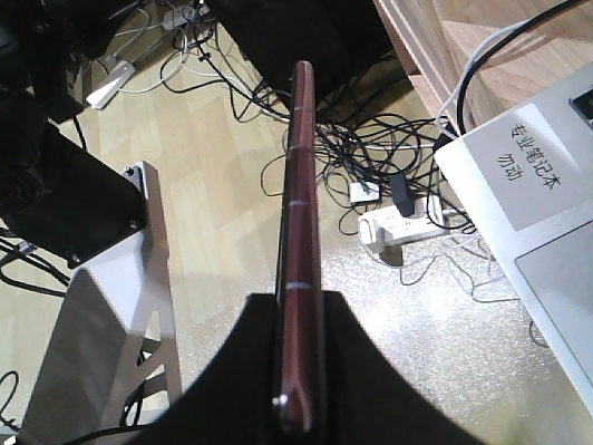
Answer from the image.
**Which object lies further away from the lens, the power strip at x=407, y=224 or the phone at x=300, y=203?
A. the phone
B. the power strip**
B.

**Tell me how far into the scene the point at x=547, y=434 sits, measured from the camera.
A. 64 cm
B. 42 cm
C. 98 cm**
C.

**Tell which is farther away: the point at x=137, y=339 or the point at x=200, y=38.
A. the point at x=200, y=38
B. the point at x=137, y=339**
A.

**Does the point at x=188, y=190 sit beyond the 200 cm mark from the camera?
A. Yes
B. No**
B.

